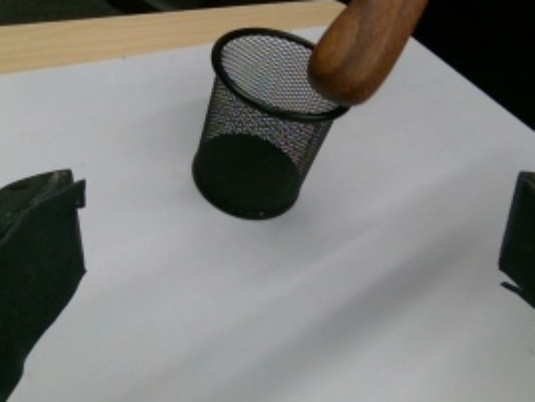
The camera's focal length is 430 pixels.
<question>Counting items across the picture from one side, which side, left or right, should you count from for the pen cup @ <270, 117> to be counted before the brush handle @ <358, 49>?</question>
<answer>left</answer>
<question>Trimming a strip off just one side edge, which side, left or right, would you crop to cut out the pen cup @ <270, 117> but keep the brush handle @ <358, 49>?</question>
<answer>left</answer>
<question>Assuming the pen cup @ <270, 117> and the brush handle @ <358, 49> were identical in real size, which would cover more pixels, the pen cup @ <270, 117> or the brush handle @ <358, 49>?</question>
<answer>the brush handle</answer>
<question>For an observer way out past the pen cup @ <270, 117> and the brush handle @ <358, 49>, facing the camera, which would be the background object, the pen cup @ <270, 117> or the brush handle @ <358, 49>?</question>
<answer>the brush handle</answer>
